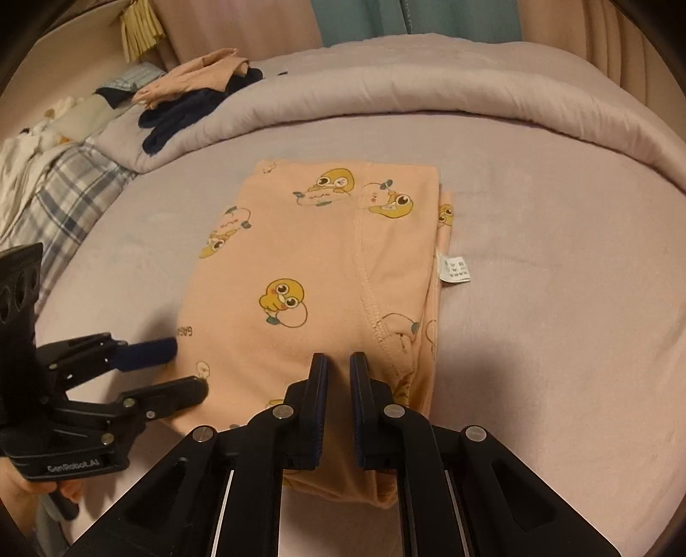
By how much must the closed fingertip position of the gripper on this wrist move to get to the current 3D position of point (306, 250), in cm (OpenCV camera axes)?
(-2.1, -6.0, 1.7)

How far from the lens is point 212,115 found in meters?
0.375

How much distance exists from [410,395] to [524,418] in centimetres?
5.5

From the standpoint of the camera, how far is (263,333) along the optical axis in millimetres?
124

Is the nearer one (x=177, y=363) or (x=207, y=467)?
(x=207, y=467)

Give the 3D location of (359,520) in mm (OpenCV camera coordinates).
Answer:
(7, 94, 79)

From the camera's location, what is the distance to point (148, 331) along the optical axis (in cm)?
16.9

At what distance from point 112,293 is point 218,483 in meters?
0.290

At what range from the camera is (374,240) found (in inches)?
5.58

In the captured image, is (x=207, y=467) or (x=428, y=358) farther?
(x=428, y=358)

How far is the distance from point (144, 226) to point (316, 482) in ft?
1.259

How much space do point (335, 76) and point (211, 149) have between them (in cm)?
26.7

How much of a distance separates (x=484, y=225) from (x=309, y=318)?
12.4 cm

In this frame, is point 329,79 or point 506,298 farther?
point 329,79

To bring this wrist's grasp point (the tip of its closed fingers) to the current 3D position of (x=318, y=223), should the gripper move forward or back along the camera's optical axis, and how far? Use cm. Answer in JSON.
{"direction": "forward", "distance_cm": 2.9}

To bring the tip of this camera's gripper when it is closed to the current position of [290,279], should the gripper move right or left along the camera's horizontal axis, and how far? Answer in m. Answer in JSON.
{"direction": "left", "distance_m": 0.028}

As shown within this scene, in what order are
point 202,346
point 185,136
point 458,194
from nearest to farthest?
point 202,346 < point 458,194 < point 185,136

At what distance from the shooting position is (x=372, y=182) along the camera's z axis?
0.569 feet

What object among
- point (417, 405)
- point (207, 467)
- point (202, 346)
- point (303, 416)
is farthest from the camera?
point (202, 346)

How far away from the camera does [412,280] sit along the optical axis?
12.8 centimetres

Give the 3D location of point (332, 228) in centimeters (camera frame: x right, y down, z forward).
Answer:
(-0.5, -3.8, 15.3)

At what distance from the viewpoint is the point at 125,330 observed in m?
0.179

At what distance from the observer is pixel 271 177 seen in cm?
19.8

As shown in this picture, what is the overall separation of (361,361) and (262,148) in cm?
33.2

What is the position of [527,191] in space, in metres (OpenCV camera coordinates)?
(0.144, -0.079, 0.159)

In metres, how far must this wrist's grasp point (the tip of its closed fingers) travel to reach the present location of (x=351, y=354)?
0.021

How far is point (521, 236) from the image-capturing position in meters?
0.139
